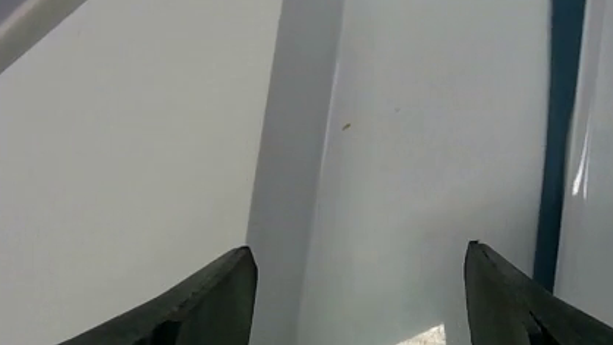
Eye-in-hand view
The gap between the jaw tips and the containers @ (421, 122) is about 3.3 inches.
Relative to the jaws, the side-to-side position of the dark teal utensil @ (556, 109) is 2.6 inches right.
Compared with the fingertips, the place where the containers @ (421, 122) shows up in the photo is higher.
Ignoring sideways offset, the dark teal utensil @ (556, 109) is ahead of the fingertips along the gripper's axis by 2.5 inches.
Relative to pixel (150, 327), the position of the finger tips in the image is higher.
